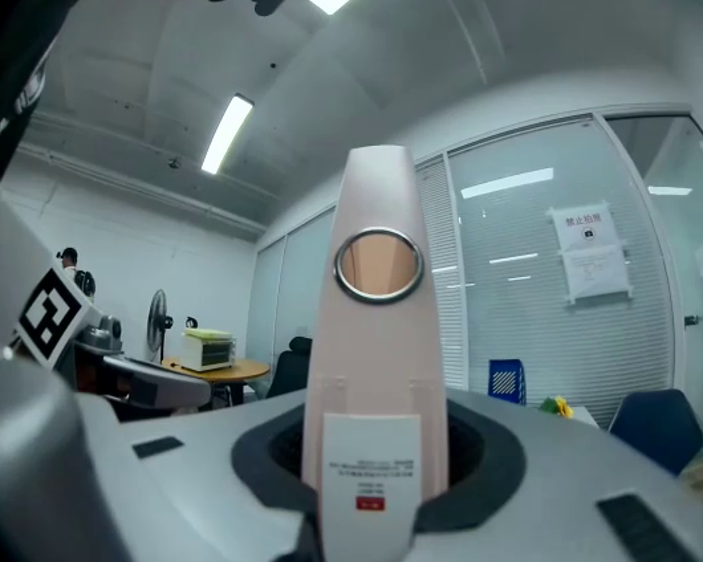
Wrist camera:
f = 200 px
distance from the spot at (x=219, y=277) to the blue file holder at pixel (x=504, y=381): 3.59 meters.
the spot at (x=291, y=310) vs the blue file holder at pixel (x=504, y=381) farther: The spot at (x=291, y=310).
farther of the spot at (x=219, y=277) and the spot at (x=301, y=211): The spot at (x=219, y=277).
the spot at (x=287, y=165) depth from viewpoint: 2.86 meters.
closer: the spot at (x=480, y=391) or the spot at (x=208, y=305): The spot at (x=480, y=391).
